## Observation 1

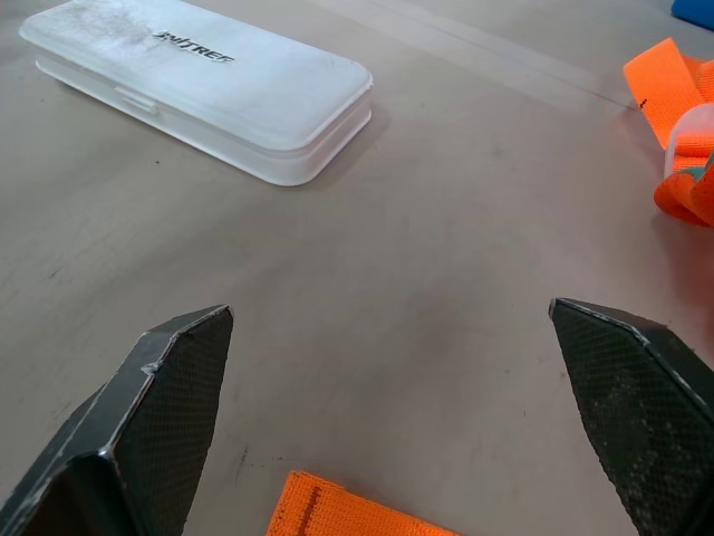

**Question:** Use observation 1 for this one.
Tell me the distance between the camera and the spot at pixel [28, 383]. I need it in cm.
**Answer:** The depth is 12.9 cm.

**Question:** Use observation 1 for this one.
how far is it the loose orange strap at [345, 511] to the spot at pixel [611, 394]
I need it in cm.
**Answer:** It comes to 7.0 cm.

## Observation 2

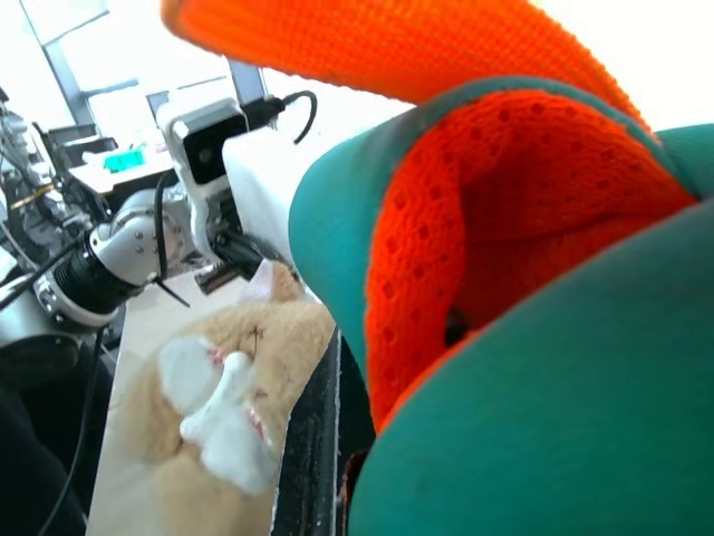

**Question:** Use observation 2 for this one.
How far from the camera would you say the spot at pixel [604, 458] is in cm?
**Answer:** The depth is 4.3 cm.

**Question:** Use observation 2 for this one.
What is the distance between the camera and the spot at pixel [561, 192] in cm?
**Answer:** Its depth is about 6.4 cm.

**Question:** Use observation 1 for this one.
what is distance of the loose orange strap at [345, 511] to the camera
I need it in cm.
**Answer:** 11.1 cm from the camera.

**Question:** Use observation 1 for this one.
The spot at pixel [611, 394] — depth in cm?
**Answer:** I'd estimate 7.8 cm.

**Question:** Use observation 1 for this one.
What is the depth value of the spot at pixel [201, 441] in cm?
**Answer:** Depth: 7.9 cm.

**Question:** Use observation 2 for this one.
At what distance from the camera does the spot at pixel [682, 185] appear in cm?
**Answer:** Its depth is about 6.1 cm.

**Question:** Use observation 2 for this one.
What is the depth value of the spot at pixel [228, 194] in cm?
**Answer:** That's 23.7 cm.

